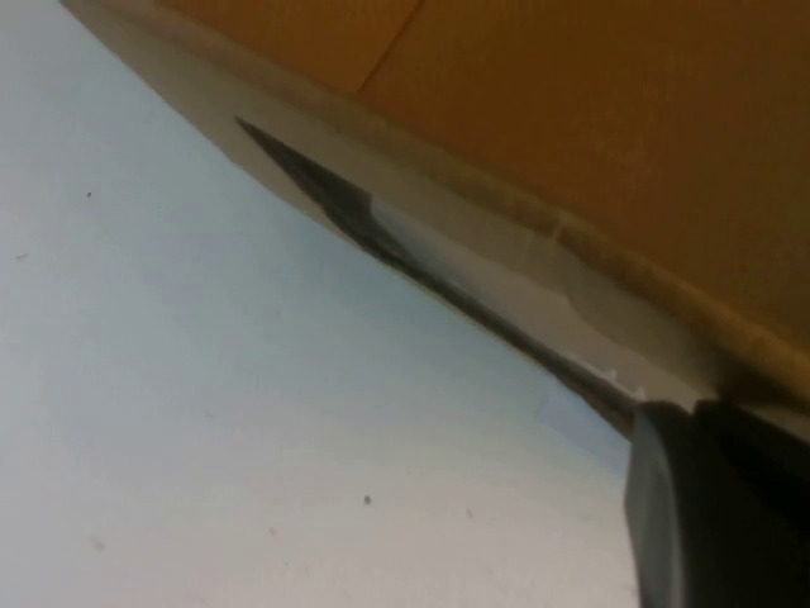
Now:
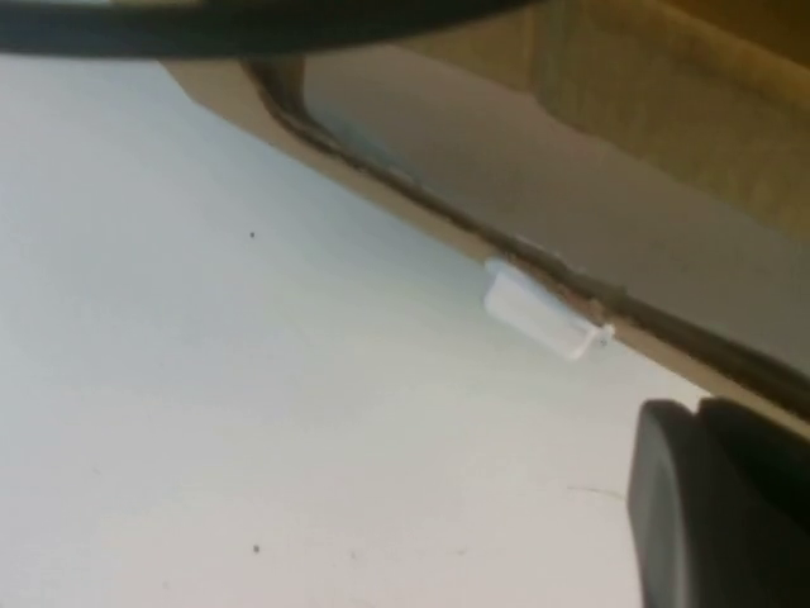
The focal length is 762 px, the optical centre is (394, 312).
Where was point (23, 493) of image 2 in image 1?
[126, 424]
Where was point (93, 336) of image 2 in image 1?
[203, 276]
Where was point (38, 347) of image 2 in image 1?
[149, 285]
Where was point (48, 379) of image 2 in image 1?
[157, 316]
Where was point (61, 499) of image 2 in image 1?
[165, 433]
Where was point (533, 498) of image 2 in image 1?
hidden
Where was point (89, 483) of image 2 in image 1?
[193, 418]
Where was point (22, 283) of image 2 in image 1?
[135, 223]
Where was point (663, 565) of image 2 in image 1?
on the gripper
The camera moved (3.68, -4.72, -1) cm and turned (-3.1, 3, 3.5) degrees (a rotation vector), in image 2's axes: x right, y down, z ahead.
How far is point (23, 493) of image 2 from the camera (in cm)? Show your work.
Match in image 1: (126, 424)
Lens distortion: small
Corrected for the turn = (126, 424) rotated by (3.1, -3, -3.5) degrees = (89, 402)
Shift in y = 402 - 493 = -91 px
Pixels from centre = 402 - 312 = 90 px
Depth = (focal length * move down - pixels from centre * move ahead) / shift = (762 * (-4.72) - 90 * (-1)) / (-91) = (-3596.64 - (-90)) / (-91) = -3506.64 / (-91) = 38.5 cm
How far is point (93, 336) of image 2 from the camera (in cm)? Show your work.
Match in image 1: (203, 276)
Lens distortion: small
Corrected for the turn = (203, 276) rotated by (3.1, -3, -3.5) degrees = (156, 247)
Shift in y = 247 - 336 = -89 px
Pixels from centre = 247 - 312 = -65 px
Depth = (focal length * move down - pixels from centre * move ahead) / shift = (762 * (-4.72) - (-65) * (-1)) / (-89) = (-3596.64 - 65) / (-89) = -3661.64 / (-89) = 41.1 cm
